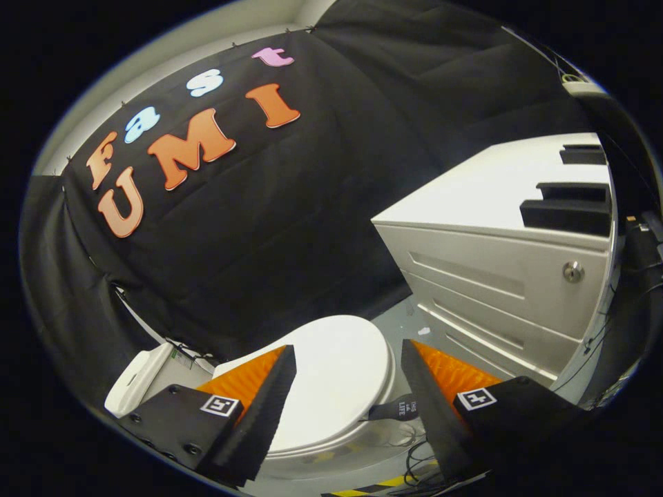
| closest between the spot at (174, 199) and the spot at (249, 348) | spot at (174, 199) |
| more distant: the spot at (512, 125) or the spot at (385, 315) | spot at (385, 315) |
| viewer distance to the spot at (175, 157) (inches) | 32.4 |
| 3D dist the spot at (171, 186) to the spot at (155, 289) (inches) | 26.7 |
